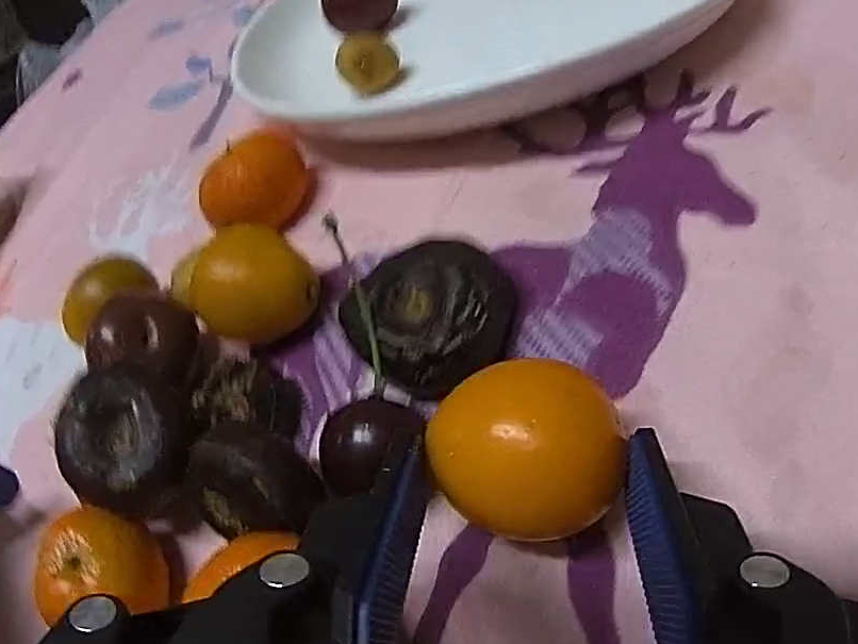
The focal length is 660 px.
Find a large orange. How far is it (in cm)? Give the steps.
Pixel: (525, 443)
Endpoints: (524, 360), (524, 540)
Apparent size = 540 - 360 = 180 px
True size: about 3.3 cm
Distance = focal length * true size / apparent size = 660 * 3.3 / 180 = 12.1 cm
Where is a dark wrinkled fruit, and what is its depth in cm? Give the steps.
Pixel: (443, 303)
Endpoints: (376, 330), (515, 302)
Apparent size = sqrt((515 - 376)^2 + (330 - 302)^2) = 142 px
True size: about 3.7 cm
Distance = focal length * true size / apparent size = 660 * 3.7 / 142 = 17.2 cm
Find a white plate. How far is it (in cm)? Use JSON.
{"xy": [496, 45], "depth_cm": 27.3}
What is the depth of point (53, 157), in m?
0.368
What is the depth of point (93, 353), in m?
0.177
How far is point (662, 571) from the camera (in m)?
0.089
